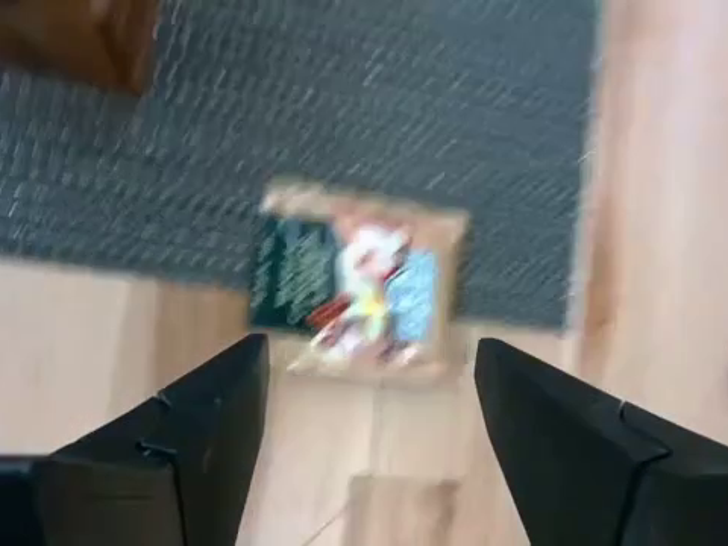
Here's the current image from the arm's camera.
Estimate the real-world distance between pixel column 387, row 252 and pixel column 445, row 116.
The direct distance between pixel column 387, row 252 and pixel column 445, row 116 works out to 6.7 centimeters.
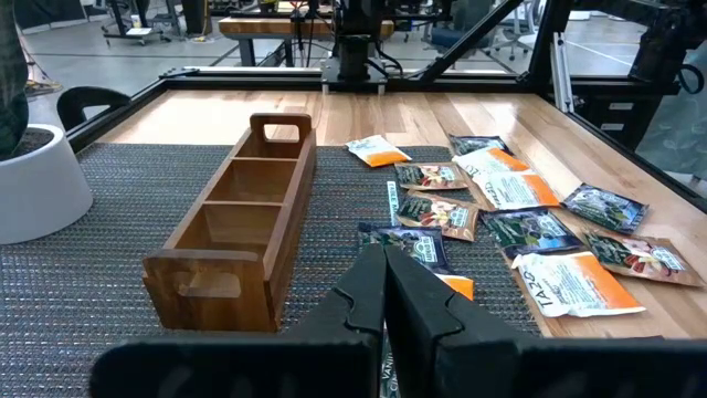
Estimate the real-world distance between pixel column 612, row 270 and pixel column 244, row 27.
The direct distance between pixel column 612, row 270 and pixel column 244, row 27 works out to 112.0 centimeters.
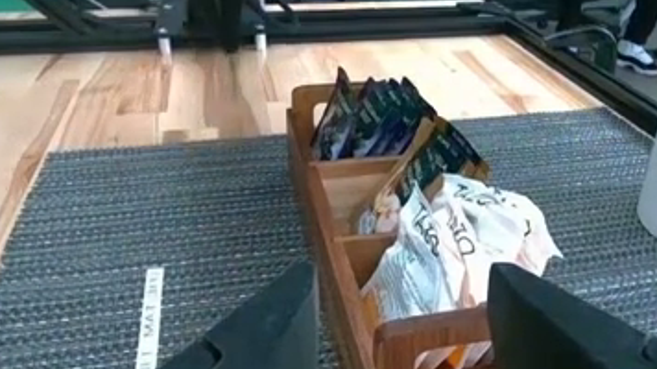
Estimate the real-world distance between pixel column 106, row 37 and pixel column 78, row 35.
The direct distance between pixel column 106, row 37 and pixel column 78, row 35 works out to 3.2 centimeters.
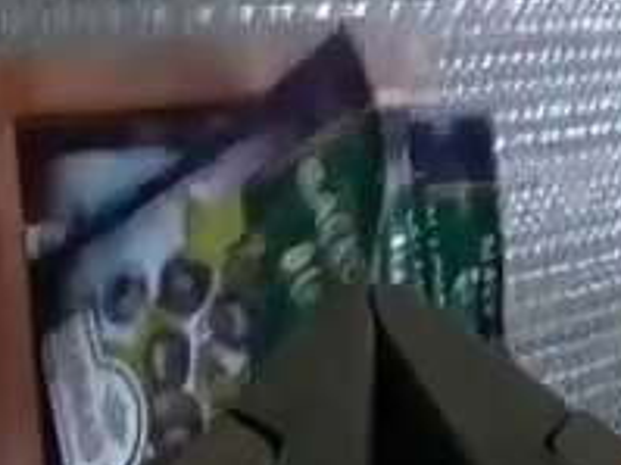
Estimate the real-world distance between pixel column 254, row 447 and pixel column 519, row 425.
The direct distance between pixel column 254, row 447 and pixel column 519, row 425 works out to 1.9 centimeters.
